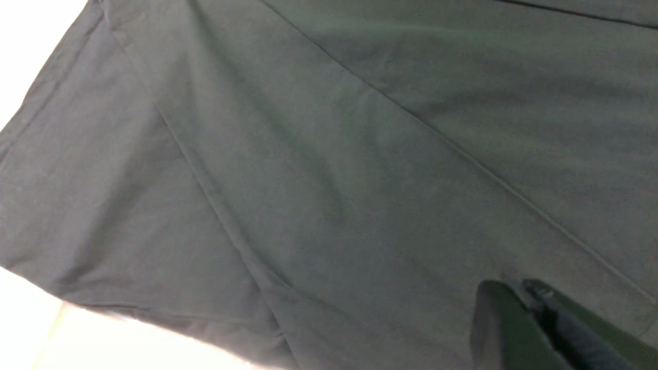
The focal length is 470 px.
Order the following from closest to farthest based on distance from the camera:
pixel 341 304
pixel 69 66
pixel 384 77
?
1. pixel 341 304
2. pixel 384 77
3. pixel 69 66

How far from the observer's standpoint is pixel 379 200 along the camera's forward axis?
1.193 feet

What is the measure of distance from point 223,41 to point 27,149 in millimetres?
214

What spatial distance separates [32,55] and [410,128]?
1.349 feet

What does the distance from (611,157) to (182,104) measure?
36.0 centimetres

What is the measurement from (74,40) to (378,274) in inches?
15.99

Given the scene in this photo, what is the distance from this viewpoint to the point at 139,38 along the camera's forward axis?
474 mm

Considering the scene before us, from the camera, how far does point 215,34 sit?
0.46 m

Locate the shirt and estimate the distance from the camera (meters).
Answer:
(308, 179), 0.381 meters

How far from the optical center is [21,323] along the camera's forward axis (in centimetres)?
38.1

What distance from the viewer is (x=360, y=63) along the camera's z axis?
1.355 feet

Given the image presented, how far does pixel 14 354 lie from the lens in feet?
1.22

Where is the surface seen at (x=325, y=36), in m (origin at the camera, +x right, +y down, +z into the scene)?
(-0.012, -0.145, 0.430)

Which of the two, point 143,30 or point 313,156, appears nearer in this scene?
point 313,156

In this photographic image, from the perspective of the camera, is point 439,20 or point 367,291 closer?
point 367,291

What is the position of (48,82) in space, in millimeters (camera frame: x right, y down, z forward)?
(-296, -113, 476)

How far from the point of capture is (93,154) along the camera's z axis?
429mm

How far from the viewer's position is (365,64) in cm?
41.2
